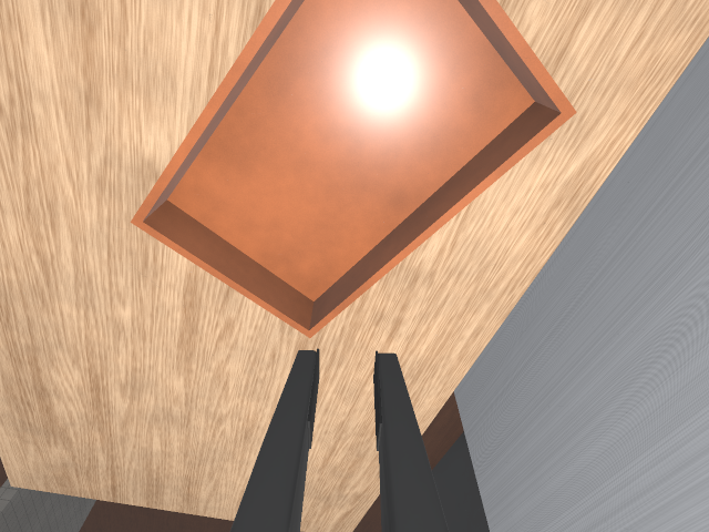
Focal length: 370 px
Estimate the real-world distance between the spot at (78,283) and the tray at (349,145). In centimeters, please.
Around 29.1 centimeters.
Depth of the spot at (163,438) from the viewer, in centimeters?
Around 49.1 centimeters.
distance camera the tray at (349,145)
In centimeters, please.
Around 27.7 centimeters.
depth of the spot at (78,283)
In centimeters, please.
Around 35.3 centimeters.
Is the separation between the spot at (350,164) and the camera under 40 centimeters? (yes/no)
Yes.
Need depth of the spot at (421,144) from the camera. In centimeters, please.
Around 27.6 centimeters.
